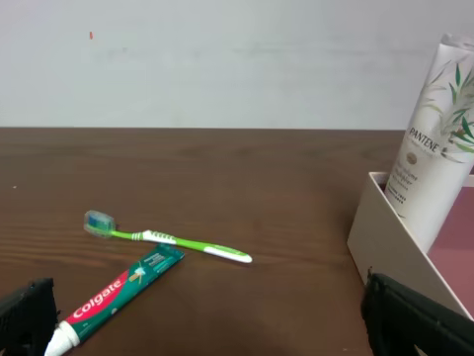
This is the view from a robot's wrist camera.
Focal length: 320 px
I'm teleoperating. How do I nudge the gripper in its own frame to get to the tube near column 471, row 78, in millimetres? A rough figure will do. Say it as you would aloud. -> One hundred seventy-six millimetres to the right, forty millimetres up, one hundred forty-four millimetres forward
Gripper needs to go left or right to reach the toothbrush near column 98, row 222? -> Left
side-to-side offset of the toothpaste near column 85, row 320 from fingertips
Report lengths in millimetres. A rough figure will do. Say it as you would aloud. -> Ninety-three millimetres to the left
